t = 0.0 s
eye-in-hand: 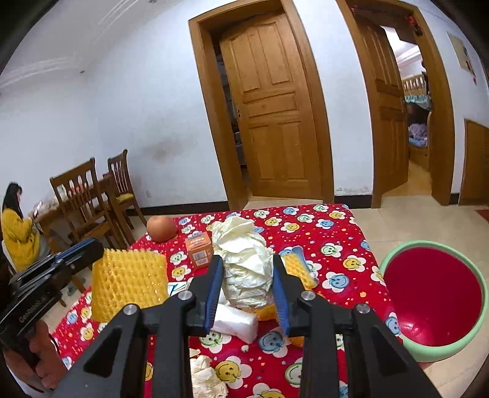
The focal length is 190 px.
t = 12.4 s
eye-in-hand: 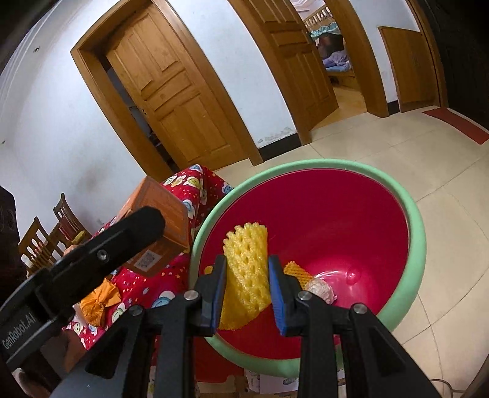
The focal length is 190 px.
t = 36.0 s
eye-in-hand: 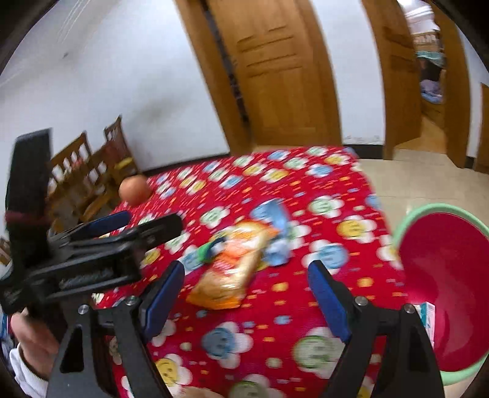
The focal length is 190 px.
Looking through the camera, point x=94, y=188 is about 1.13 meters away.
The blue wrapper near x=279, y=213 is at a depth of 0.20 meters.
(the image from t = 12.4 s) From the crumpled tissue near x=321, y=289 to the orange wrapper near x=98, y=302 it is 0.35 meters.
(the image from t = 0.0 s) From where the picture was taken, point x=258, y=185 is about 2.03 meters away.
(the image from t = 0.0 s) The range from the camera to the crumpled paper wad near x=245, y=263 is 0.11 meters.
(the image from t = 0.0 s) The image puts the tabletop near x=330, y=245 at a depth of 0.30 meters.
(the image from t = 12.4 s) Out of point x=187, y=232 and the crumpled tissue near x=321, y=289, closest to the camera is point x=187, y=232.
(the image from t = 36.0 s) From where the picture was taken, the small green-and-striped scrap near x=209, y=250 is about 0.17 meters away.
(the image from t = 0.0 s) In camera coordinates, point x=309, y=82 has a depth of 1.10 meters.
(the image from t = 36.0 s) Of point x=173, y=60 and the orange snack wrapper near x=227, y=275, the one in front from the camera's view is the orange snack wrapper near x=227, y=275.
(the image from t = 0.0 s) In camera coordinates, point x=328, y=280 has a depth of 0.23 meters.
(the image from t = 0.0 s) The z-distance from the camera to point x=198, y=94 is 1.38 meters.
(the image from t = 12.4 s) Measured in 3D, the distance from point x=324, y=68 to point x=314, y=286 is 2.25 meters.
